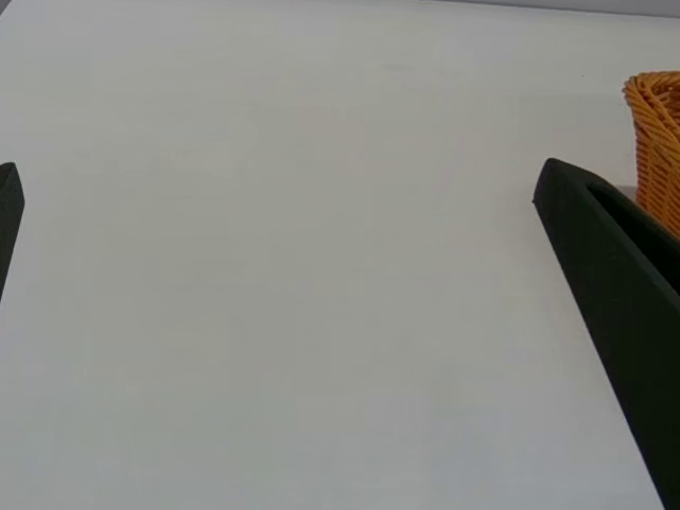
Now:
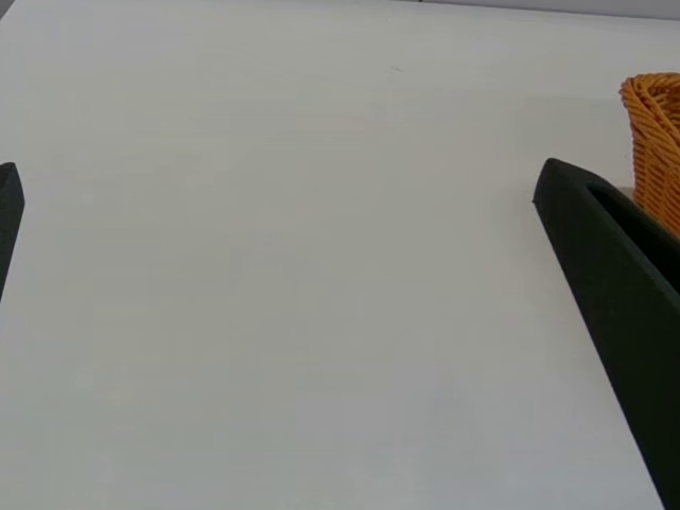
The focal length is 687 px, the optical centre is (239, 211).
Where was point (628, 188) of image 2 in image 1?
[630, 187]
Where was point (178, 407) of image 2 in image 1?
[179, 408]
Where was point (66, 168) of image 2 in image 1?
[65, 166]
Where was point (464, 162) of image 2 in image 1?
[465, 161]
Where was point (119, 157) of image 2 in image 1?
[119, 155]
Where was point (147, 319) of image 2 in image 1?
[148, 319]
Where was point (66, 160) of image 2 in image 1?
[65, 158]
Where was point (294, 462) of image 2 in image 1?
[295, 463]
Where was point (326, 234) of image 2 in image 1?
[327, 234]
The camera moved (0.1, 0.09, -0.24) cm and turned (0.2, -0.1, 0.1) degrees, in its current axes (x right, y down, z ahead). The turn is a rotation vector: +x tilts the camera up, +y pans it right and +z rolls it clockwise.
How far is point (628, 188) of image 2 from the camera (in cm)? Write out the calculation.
In image 1: (630, 187)
Lens distortion: small
With the camera's turn undone = (630, 187) rotated by (-0.2, 0.1, -0.1) degrees = (632, 189)
Disparity in x = 632 − 628 = 4 px, too small to triangulate
Depth by eye ≈ 48.8 cm
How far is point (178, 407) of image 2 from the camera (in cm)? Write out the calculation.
In image 1: (179, 408)
Lens distortion: small
With the camera's turn undone = (179, 408) rotated by (-0.2, 0.1, -0.1) degrees = (180, 411)
Disparity in y = 411 − 407 = 4 px, too small to triangulate
Depth by eye ≈ 32.9 cm
